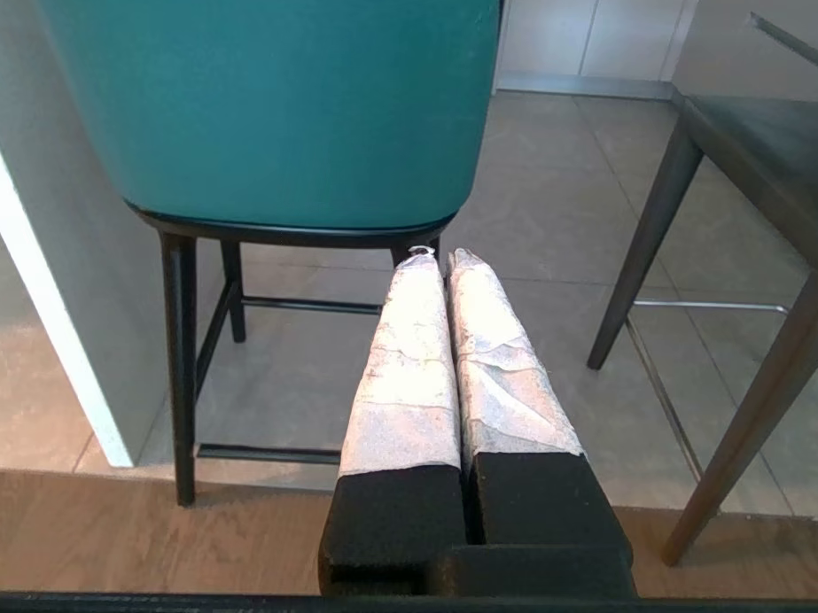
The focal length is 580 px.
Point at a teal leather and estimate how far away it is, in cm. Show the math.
Position in the image: (281, 91)
Opposite edges: (75, 101), (486, 101)
Apparent size = 486 - 75 = 411 px
Actual size ≈ 34.5 cm
Distance = focal length * actual size / apparent size = 580 * 34.5 / 411 = 48.7 cm
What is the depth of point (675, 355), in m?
1.238
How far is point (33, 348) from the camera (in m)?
1.155
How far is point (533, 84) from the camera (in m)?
2.321
